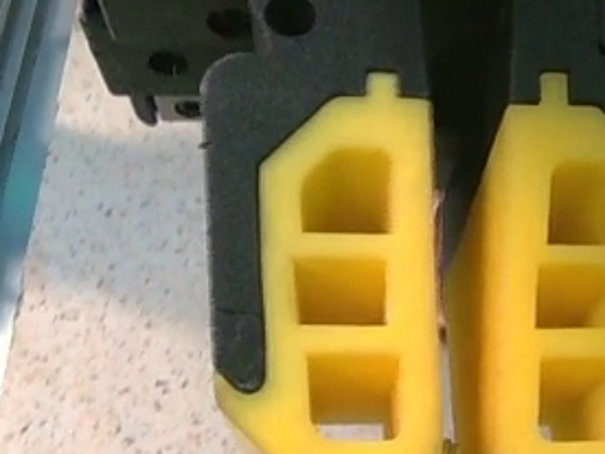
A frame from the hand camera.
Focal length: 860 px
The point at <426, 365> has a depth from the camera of 3.8 in.
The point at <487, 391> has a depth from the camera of 3.9 in.
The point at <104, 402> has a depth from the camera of 15.2 in.
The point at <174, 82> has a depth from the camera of 5.4 in.
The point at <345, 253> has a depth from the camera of 3.9 in.
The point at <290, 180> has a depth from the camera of 3.9 in.
